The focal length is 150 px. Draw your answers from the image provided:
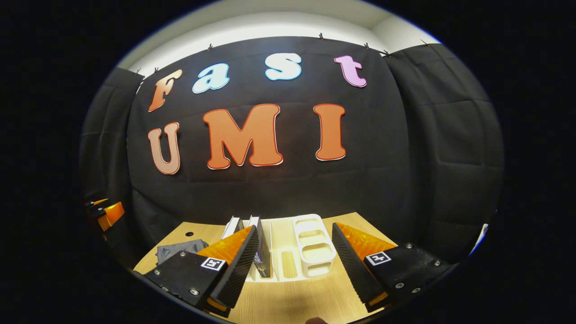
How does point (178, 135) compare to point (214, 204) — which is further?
point (214, 204)

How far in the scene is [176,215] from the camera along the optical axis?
0.705 meters

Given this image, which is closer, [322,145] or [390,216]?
[322,145]

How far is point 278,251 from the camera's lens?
0.505 m

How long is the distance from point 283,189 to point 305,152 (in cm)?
23.7

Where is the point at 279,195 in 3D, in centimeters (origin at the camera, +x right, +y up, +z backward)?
(-4.6, -17.2, -71.9)

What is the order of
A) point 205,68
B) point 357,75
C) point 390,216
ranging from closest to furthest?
point 205,68 → point 357,75 → point 390,216

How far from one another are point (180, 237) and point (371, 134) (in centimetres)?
130.6

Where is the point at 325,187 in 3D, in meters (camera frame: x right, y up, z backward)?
(0.196, -0.130, -0.737)

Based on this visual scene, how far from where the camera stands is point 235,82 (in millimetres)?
593

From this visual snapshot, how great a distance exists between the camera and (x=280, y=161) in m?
0.681

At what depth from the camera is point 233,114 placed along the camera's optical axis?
0.618m

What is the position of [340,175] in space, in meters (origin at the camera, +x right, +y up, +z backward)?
(0.277, -0.061, -0.733)

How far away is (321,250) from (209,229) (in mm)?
682

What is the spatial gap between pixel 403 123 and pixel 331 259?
38.59 inches

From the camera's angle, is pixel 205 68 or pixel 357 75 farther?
pixel 357 75

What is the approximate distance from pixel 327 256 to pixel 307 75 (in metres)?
0.882

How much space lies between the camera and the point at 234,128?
0.622m

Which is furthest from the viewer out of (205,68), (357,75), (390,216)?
(390,216)

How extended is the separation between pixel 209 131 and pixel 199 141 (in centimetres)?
8.2

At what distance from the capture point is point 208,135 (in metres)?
0.612

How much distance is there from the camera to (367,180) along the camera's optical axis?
750mm

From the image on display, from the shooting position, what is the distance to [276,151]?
26.41 inches
